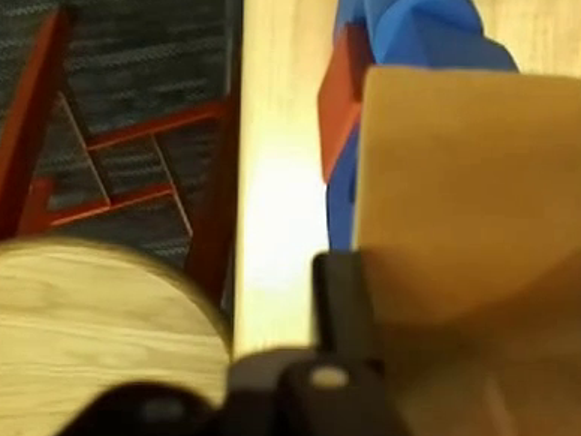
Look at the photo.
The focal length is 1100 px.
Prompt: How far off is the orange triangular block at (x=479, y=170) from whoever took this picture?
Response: 0.177 meters

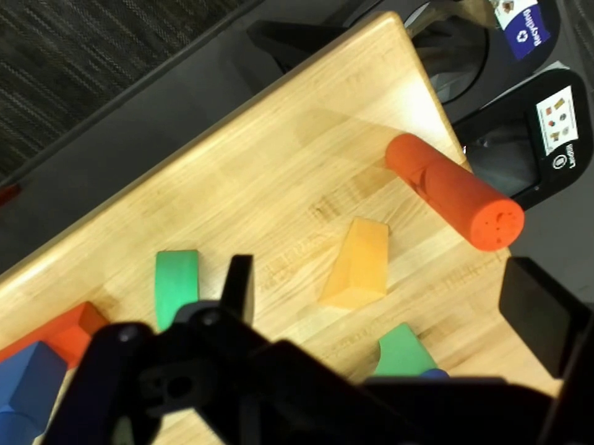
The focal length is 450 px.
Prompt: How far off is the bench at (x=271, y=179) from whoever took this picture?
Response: 0.410 meters

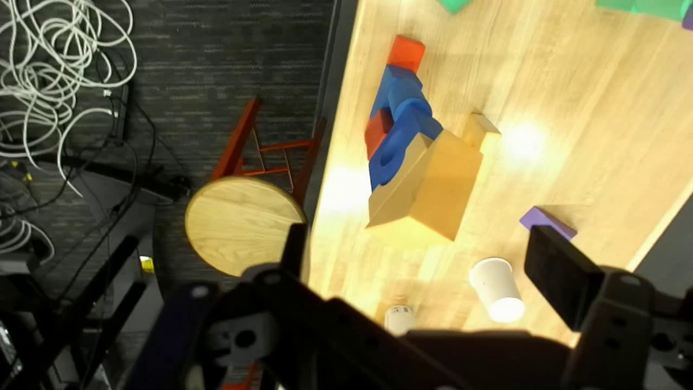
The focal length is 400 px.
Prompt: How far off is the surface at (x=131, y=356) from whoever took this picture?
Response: 2.347 meters

